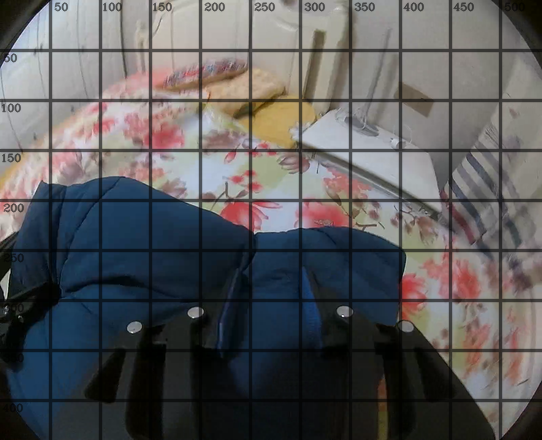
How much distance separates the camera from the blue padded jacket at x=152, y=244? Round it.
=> Estimated at 10 cm.
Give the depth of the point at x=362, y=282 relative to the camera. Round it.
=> 12 cm from the camera.
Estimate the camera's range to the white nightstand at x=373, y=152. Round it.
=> It's 61 cm away.
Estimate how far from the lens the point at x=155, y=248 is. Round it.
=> That's 10 cm.
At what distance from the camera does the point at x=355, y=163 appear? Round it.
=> Roughly 56 cm.
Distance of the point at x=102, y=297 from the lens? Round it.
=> Approximately 8 cm.
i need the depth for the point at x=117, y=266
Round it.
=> I'd estimate 9 cm.
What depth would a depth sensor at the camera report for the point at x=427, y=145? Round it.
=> The point at x=427, y=145 sits about 68 cm away.
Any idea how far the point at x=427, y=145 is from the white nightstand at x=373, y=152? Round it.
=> Roughly 38 cm.
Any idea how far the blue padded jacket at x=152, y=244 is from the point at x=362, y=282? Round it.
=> The distance is about 13 cm.
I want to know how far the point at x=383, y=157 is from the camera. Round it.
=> 60 cm.
